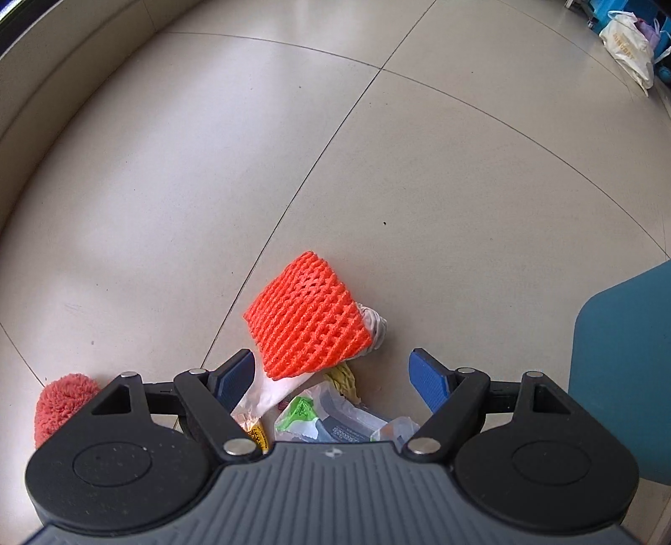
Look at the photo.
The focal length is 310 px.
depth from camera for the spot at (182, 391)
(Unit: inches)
3.2 inches.
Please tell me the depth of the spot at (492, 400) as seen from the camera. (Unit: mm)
87 millimeters.
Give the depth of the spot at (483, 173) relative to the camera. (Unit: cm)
32.9 centimeters.
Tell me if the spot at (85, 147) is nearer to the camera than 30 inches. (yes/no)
Yes.
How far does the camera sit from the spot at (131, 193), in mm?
311 millimeters.
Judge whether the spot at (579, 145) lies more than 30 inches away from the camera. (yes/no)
No.
